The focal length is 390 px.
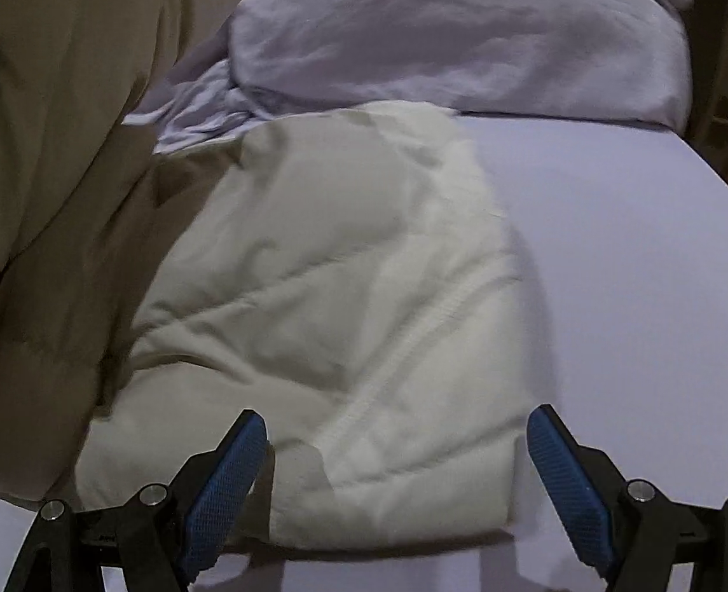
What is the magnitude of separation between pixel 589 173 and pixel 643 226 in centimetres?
7.6

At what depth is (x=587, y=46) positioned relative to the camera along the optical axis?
0.30 m

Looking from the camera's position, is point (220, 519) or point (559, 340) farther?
point (559, 340)

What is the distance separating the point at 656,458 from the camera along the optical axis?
0.14 metres

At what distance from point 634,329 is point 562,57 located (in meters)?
0.30

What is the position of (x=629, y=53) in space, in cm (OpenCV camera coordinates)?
(29.0, -28.0, 30.2)

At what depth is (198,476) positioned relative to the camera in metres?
0.08

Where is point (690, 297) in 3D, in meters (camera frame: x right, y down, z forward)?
(0.224, -0.001, 0.202)

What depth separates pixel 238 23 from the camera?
34.6cm

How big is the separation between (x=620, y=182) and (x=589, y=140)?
0.253 feet

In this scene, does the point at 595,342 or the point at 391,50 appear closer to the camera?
the point at 595,342

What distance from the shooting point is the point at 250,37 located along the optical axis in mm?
351

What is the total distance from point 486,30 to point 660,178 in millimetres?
226

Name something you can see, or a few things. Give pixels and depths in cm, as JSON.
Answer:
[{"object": "crumpled lilac garment", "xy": [462, 11], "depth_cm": 29.6}, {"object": "white table", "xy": [685, 309], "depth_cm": 19.7}]

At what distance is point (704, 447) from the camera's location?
0.14 m

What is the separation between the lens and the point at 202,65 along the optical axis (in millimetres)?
404

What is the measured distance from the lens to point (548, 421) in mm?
96

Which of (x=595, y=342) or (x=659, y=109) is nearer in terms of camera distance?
(x=595, y=342)
